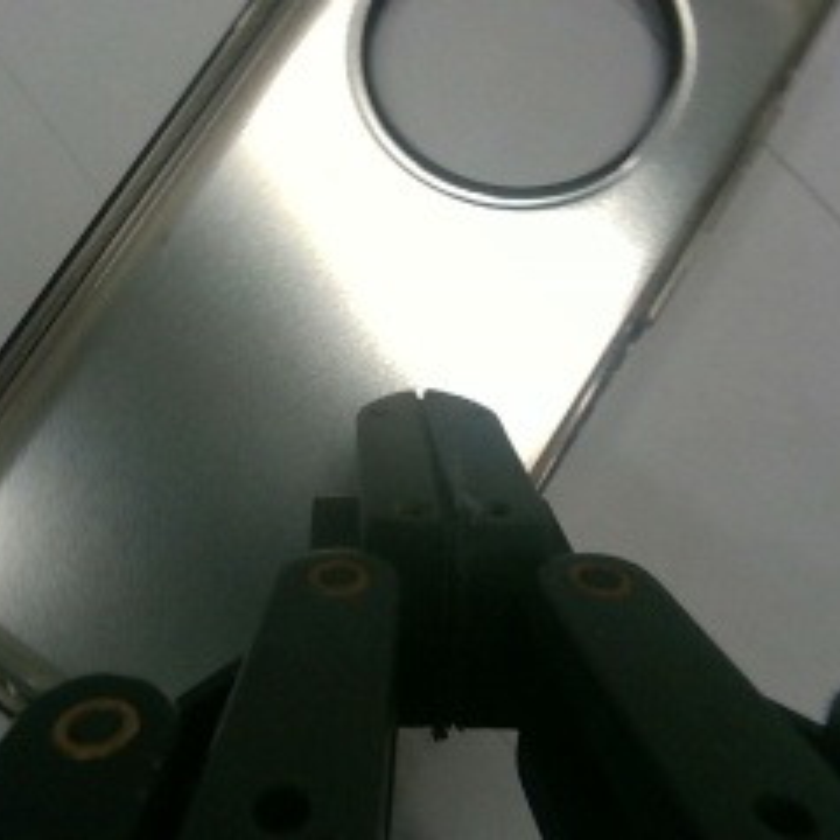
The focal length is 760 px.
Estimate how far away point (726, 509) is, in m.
0.114
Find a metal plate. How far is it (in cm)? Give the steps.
Position in the image: (295, 278)
Edges: (146, 161), (558, 456)
Apparent size = sqrt((558 - 146)^2 + (456 - 161)^2) = 507 px
Physical size ≈ 8.5 cm
Distance = focal length * physical size / apparent size = 760 * 8.5 / 507 = 12.7 cm
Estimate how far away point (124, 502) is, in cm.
12.1
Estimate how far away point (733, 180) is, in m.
0.123
